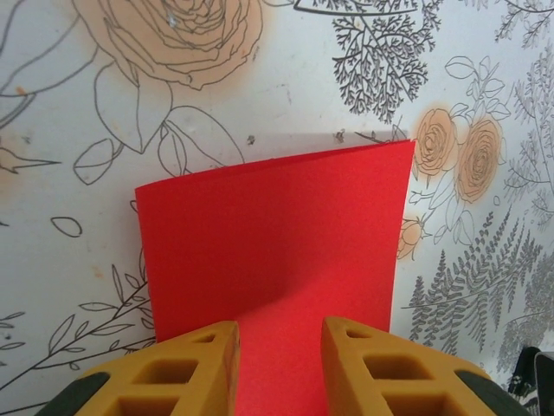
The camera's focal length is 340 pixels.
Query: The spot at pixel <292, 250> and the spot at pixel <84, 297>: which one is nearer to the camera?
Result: spot at pixel <84, 297>
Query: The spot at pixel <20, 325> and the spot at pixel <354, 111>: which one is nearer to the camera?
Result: spot at pixel <20, 325>
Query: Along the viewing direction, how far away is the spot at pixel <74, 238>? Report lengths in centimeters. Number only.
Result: 7.0
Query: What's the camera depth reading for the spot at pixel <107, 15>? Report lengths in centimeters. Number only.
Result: 6.4
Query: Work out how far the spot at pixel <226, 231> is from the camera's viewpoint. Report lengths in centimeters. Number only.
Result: 8.3
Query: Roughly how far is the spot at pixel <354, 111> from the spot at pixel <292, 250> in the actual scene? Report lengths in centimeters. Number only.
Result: 4.8
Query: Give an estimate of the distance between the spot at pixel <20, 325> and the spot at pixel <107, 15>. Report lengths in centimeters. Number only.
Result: 6.4
